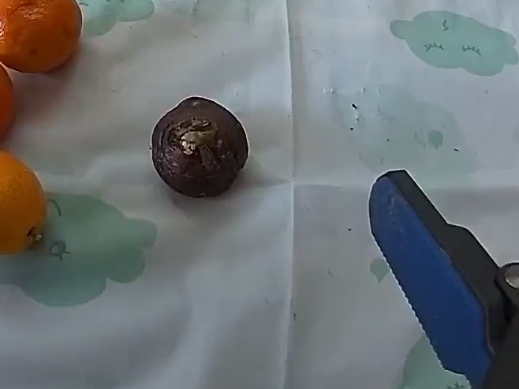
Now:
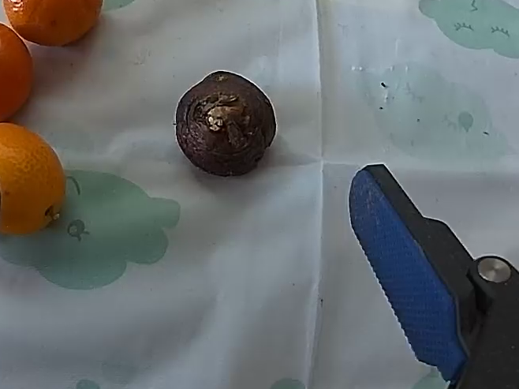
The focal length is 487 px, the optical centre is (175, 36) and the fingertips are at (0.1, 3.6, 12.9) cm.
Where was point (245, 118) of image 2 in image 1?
[217, 142]
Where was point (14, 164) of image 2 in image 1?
out of view
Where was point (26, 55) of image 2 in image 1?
[8, 83]
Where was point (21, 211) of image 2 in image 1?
[4, 232]
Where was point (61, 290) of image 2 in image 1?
[44, 307]
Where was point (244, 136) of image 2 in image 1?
[216, 159]
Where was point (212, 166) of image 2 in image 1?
[186, 188]
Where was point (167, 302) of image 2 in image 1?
[145, 318]
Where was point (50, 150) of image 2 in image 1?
[31, 174]
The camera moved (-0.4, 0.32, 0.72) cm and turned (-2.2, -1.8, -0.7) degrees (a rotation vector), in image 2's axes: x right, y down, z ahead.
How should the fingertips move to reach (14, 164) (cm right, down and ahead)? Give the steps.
Same point in image 1: out of view, so can't triangulate
Estimated depth ~ 13.9 cm
Right of the camera ~ -4.9 cm
Down from the camera ~ 3.9 cm
From the fingertips = (right, down, depth) - fingertips = (-4.9, 3.9, 13.9) - (0.1, 3.6, 12.9) = (-5.0, 0.3, 1.0) cm
Would the fingertips close on that exact spot? no
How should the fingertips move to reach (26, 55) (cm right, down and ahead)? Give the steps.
Same point in image 1: (8, 83)
Lens distortion: small
With the camera's turn undone = (8, 83) rotated by (2.2, 1.8, 0.7) degrees = (25, 62)
Disparity in y = 62 - 55 = 7 px, too small to triangulate
Estimated depth ~ 18.1 cm
Right of the camera ~ -5.8 cm
Down from the camera ~ 0.7 cm
From the fingertips = (right, down, depth) - fingertips = (-5.8, 0.7, 18.1) - (0.1, 3.6, 12.9) = (-5.9, -2.9, 5.2) cm
Would the fingertips close on that exact spot? no
